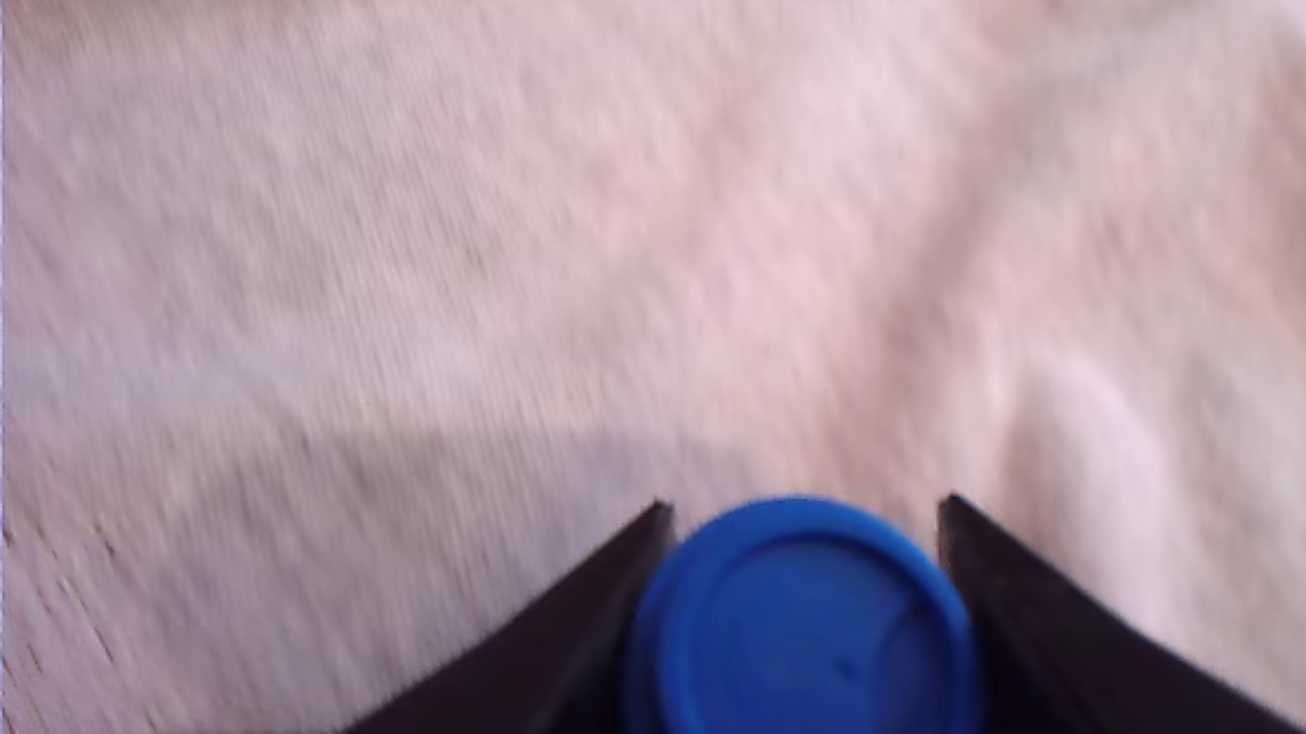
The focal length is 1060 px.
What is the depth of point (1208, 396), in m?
0.178
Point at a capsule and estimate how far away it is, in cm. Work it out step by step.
Position in the image: (808, 669)
Endpoints: (624, 674), (980, 674)
Apparent size = 980 − 624 = 356 px
Physical size ≈ 3.3 cm
Depth = focal length × physical size ÷ apparent size = 1060 × 3.3 ÷ 356 = 9.8 cm
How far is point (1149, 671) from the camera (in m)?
0.087
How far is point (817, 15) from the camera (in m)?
0.214
